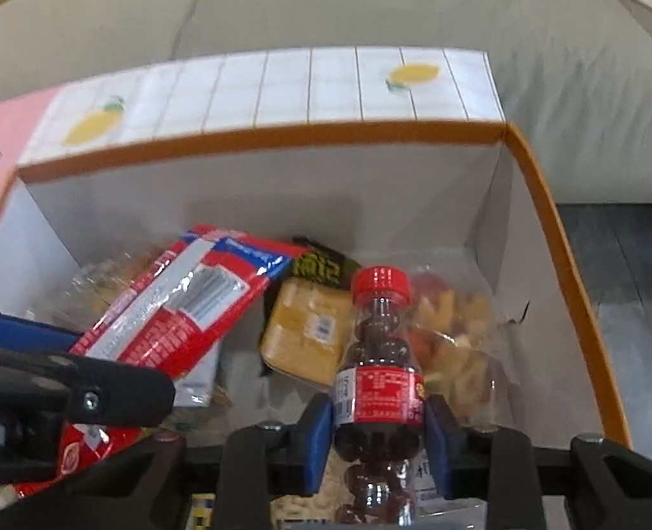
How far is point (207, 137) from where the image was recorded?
24.2 centimetres

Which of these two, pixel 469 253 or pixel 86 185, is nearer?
pixel 86 185

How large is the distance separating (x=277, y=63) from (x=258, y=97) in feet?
0.217

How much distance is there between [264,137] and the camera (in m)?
0.244

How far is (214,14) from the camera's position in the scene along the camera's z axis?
59.0cm

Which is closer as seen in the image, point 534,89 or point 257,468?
point 257,468

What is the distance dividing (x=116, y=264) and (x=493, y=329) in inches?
8.09

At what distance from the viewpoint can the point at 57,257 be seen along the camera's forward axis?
29.8cm

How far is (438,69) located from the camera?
474 mm

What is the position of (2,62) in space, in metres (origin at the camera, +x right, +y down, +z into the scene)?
(-0.529, -0.328, 0.587)

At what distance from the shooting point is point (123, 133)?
17.18 inches

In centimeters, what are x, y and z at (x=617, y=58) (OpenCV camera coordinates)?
(39.8, -30.1, 53.6)

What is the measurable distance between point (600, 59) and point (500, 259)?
0.473 metres

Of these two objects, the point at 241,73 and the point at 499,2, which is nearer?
the point at 241,73

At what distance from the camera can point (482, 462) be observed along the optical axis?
0.087 meters

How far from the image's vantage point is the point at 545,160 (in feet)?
2.043

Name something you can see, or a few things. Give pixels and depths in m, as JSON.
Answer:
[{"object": "yellow packet", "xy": [304, 334], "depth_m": 0.248}, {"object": "box", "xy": [571, 283], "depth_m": 0.187}]

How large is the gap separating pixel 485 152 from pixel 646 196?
1.952 ft
